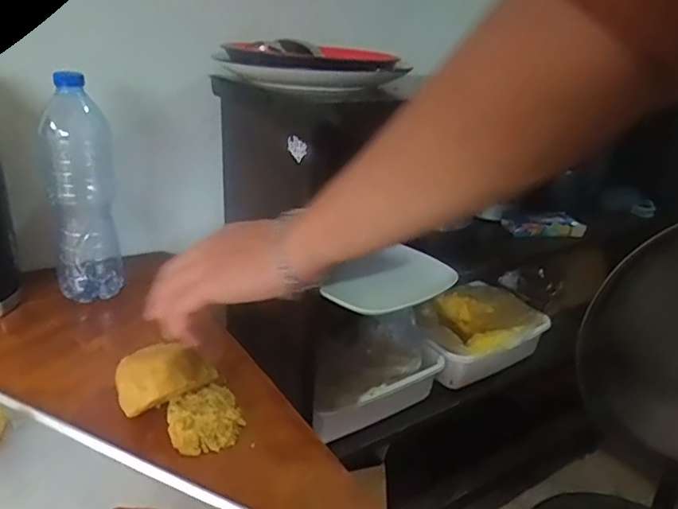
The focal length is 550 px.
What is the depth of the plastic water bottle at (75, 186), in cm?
68.5
